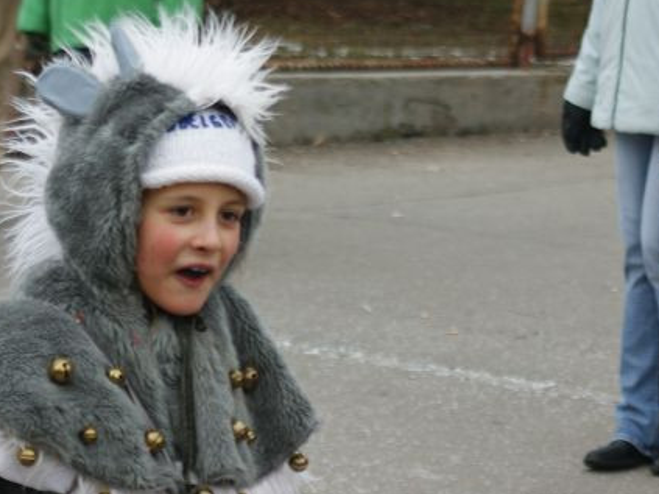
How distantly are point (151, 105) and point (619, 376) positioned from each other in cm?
726

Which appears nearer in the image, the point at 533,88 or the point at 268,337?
the point at 268,337

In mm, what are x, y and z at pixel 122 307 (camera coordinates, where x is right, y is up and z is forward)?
(-274, -80, 5541)

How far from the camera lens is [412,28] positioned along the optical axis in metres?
23.5

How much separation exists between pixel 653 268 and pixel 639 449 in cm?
59

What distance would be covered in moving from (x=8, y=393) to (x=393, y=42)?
18.1m

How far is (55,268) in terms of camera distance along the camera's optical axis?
5.59 meters

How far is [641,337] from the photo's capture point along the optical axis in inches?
448

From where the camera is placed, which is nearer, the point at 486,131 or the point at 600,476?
the point at 600,476

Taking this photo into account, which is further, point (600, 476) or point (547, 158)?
point (547, 158)

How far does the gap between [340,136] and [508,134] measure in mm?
1644

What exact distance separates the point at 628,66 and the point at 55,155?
5628mm

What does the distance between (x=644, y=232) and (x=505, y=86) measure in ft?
41.1

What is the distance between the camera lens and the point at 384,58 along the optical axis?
23171mm

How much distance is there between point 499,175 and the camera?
69.6ft

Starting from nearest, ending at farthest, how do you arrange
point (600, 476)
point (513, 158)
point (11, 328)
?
1. point (11, 328)
2. point (600, 476)
3. point (513, 158)

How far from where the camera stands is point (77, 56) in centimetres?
617

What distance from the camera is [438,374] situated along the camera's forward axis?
43.6 feet

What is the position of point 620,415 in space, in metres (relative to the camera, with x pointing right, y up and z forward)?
(0.80, -0.46, 11.46)

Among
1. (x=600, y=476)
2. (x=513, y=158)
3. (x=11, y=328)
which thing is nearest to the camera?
(x=11, y=328)

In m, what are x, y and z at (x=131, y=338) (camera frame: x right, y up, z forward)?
(-0.26, -0.12, 5.52)

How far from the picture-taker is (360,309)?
49.2ft

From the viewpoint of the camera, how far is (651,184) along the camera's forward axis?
436 inches
